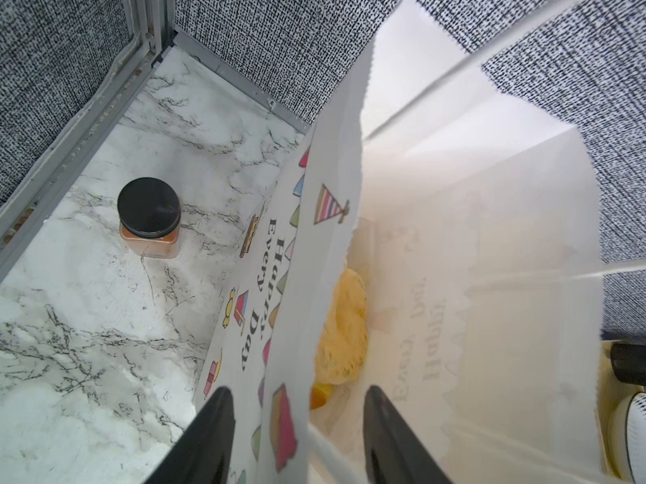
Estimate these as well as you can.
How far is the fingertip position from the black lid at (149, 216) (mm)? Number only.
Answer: 168
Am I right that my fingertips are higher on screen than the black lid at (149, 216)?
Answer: no
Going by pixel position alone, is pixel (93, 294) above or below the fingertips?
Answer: above
